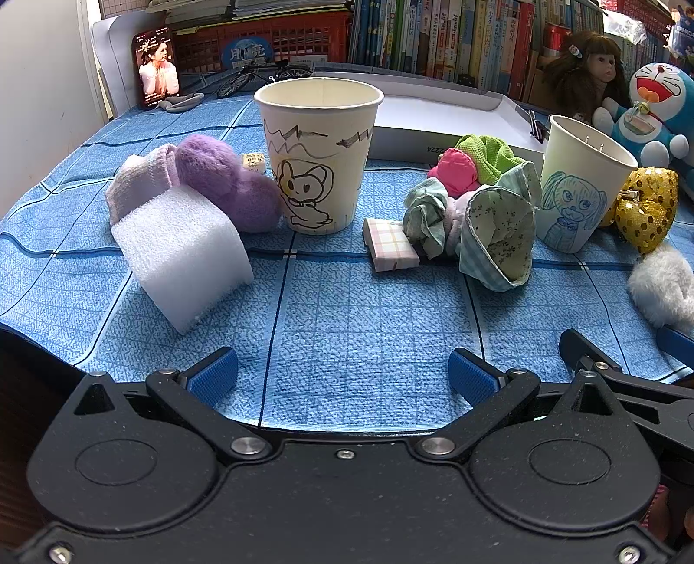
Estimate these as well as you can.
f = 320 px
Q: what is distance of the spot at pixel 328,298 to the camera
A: From the lens, the spot at pixel 328,298 is about 17.7 centimeters away.
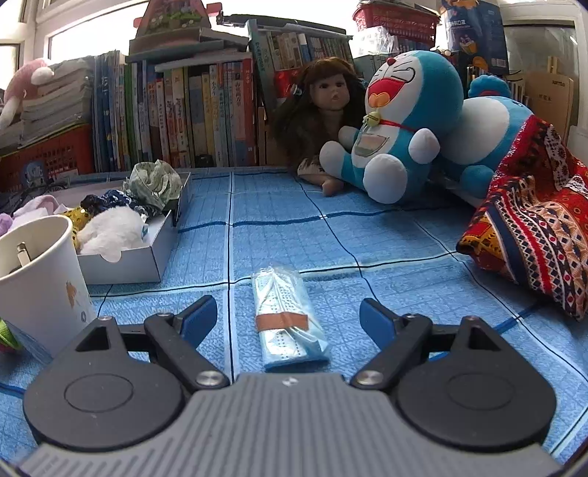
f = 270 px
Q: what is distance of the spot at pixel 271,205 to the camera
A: From the lens, the spot at pixel 271,205 is about 35.3 centimeters away.
